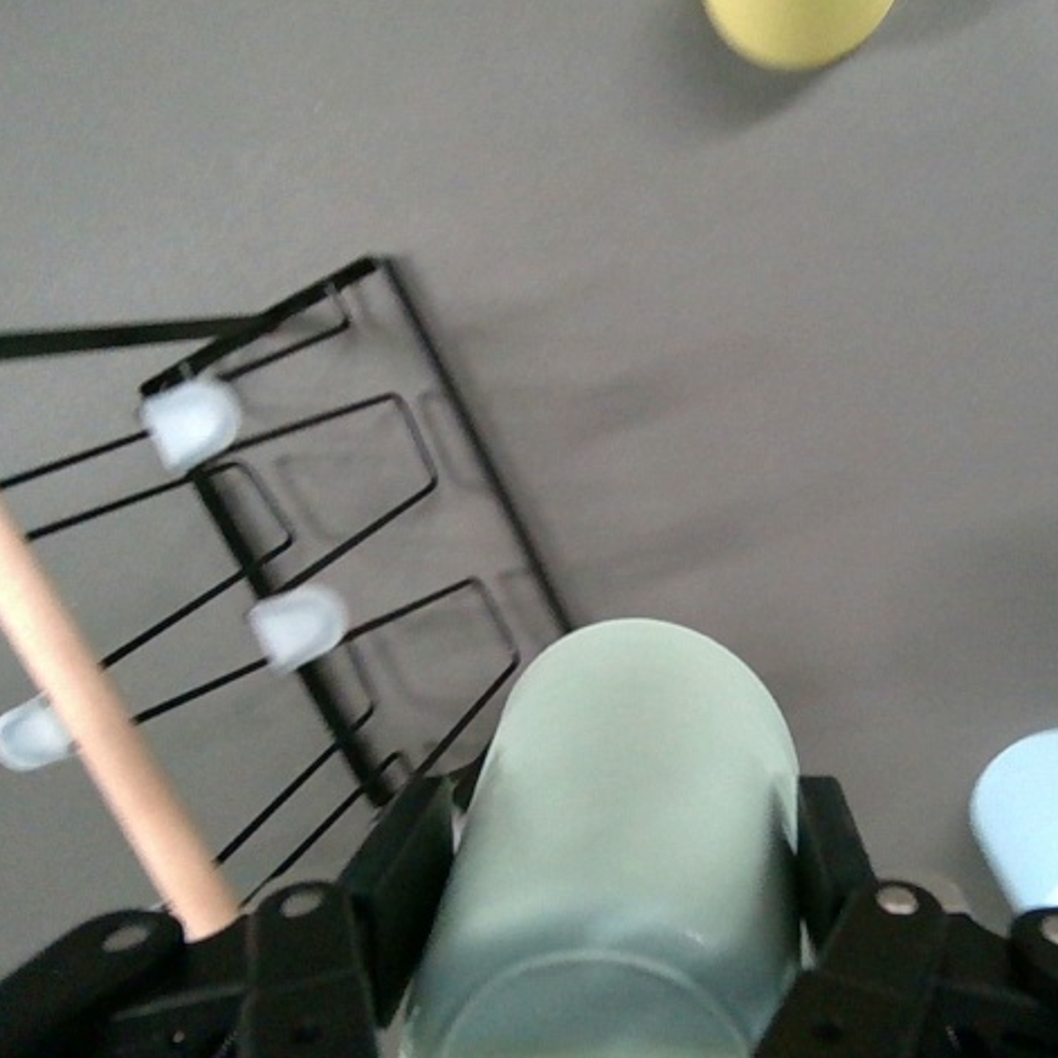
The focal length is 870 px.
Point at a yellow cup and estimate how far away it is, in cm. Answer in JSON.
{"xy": [778, 23], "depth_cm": 29.1}
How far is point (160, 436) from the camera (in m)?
0.23
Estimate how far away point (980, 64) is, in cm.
32.0
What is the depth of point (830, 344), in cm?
35.1
